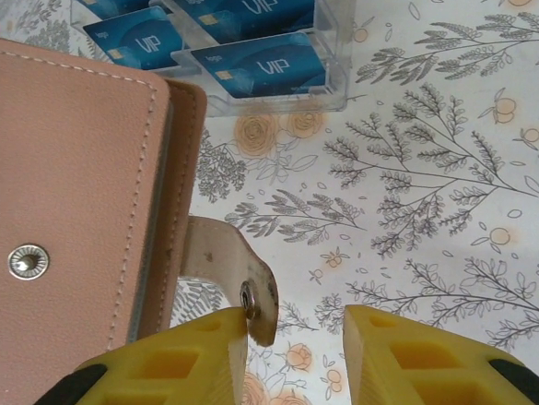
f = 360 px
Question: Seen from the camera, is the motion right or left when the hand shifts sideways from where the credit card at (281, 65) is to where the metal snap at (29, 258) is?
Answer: Left.

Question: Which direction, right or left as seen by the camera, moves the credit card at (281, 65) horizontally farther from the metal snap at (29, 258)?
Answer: Right.

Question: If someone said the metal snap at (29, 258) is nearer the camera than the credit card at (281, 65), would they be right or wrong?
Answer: Right.

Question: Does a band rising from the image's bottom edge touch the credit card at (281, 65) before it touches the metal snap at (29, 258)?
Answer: No.

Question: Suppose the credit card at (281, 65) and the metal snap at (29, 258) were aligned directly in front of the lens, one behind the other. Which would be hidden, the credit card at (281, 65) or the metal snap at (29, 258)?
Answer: The credit card.

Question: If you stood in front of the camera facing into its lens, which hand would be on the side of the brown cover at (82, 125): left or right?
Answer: Right.

